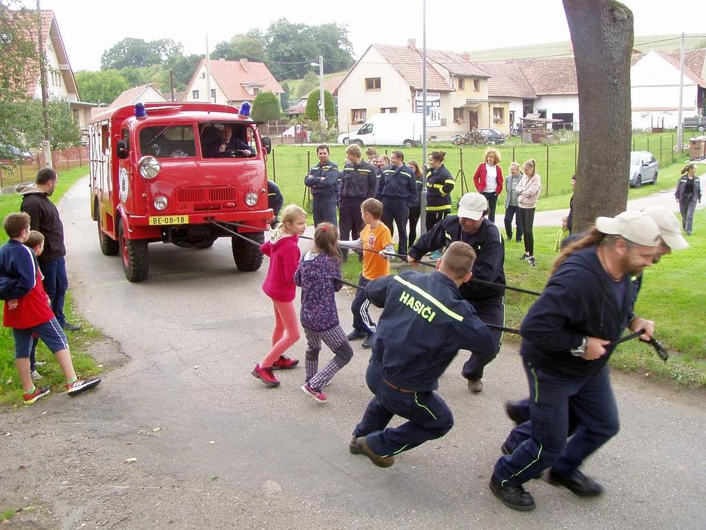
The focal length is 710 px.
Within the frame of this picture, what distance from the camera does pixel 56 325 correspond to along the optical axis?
20.3 ft

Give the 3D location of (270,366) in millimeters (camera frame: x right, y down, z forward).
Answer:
(-735, 907, 6379)

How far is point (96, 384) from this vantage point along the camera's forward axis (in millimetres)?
6426

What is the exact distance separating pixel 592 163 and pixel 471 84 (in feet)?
184

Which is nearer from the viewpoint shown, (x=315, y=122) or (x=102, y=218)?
(x=102, y=218)

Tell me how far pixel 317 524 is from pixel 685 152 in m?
42.7

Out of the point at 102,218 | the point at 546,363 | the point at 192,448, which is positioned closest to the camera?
the point at 546,363

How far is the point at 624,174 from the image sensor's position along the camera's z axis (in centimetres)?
838

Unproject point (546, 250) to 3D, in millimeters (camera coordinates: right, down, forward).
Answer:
(3345, -244, 12367)

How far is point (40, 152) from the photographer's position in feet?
122

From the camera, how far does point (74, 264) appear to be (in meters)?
12.6

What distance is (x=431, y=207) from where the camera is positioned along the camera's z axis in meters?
11.4

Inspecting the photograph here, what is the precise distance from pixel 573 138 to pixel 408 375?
46.3 metres

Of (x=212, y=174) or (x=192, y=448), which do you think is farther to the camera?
(x=212, y=174)

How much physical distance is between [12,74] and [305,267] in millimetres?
20072

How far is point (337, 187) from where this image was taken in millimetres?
11719

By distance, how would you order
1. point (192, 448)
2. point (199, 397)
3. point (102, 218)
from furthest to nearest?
point (102, 218)
point (199, 397)
point (192, 448)

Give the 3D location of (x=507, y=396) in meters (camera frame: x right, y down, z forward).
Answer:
(1.32, 1.12, 6.11)

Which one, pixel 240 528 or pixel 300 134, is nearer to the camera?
pixel 240 528

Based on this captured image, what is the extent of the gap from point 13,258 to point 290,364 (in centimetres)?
261

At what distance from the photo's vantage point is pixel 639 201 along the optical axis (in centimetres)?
2195

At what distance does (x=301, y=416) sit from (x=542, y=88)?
219 feet

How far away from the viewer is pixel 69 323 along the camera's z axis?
8555 millimetres
